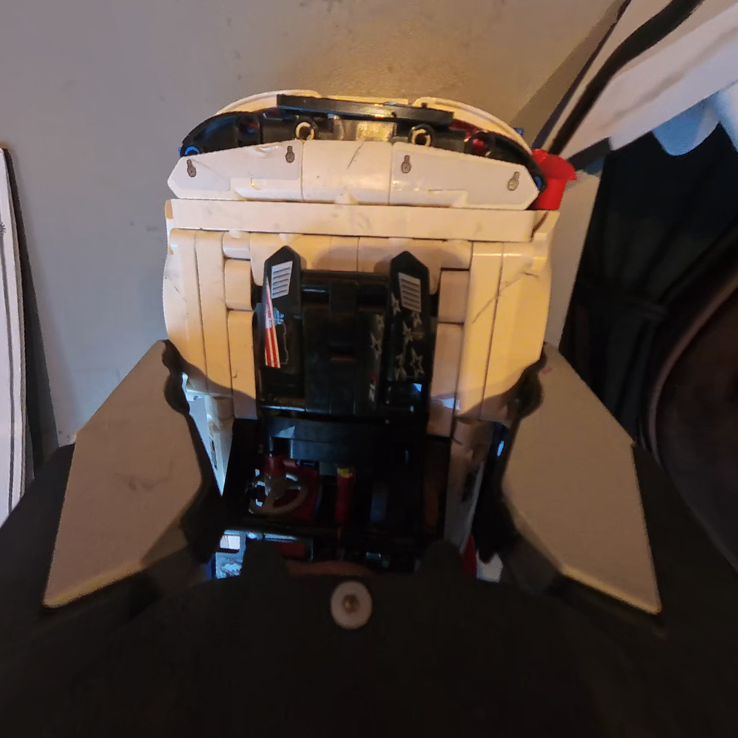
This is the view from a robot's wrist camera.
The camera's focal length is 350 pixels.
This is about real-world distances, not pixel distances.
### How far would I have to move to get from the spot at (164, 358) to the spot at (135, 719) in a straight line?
3.4 inches

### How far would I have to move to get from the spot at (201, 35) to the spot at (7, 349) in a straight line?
7.0 inches

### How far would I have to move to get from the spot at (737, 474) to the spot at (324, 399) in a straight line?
9.7 inches

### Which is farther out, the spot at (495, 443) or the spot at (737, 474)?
the spot at (737, 474)

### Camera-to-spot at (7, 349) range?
6.8 inches

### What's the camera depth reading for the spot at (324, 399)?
4.3 inches

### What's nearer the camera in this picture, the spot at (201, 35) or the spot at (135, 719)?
the spot at (135, 719)

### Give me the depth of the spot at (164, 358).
4.2 inches

